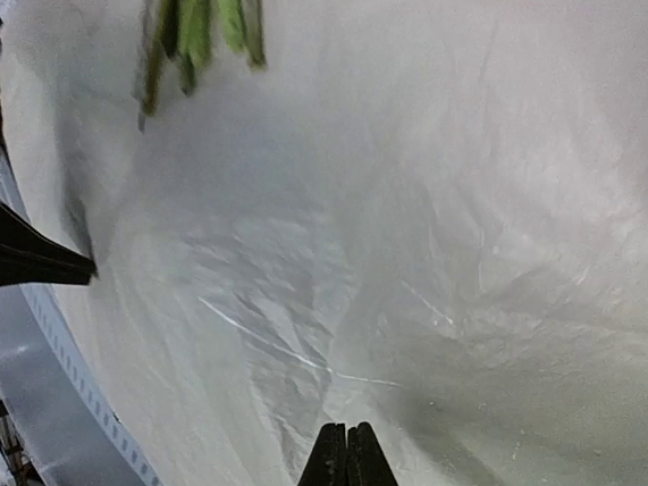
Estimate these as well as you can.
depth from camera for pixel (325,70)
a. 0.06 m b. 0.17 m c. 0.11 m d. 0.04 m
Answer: c
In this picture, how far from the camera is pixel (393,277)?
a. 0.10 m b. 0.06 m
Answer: a
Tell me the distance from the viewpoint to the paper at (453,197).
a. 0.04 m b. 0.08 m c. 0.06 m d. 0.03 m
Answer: b
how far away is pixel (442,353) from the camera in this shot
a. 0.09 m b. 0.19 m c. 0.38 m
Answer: a
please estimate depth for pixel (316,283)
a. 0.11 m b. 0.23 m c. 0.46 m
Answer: a
